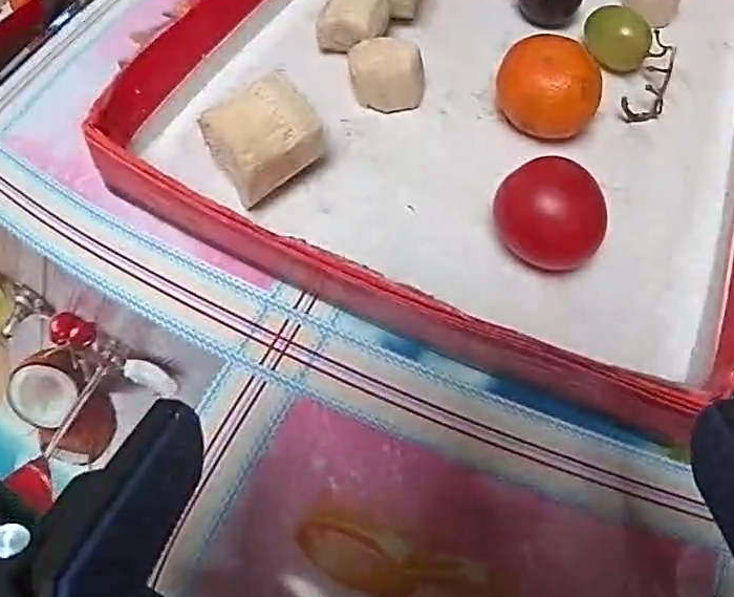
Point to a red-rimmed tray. (403, 295)
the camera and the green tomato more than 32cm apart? No
